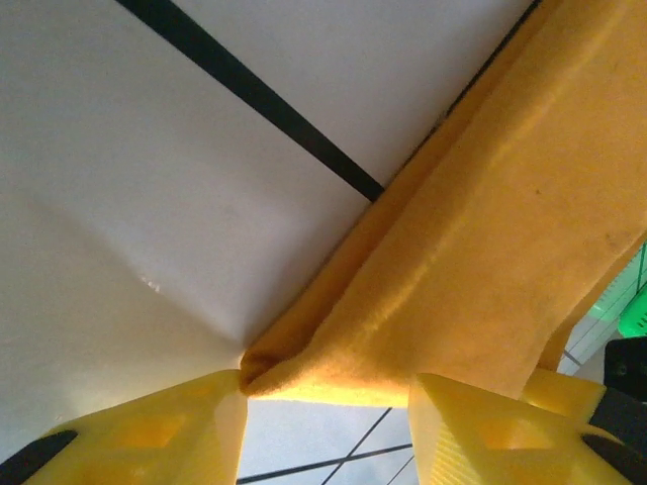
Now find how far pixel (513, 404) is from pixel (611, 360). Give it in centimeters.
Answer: about 25.4 centimeters
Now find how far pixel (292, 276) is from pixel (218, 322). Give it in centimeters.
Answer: about 1.8 centimeters
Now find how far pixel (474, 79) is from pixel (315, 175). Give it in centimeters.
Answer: about 4.2 centimeters
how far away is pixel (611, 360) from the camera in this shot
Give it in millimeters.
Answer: about 266 millimeters
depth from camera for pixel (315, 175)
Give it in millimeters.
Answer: about 74 millimeters
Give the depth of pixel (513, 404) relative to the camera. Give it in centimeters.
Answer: about 7.3 centimeters
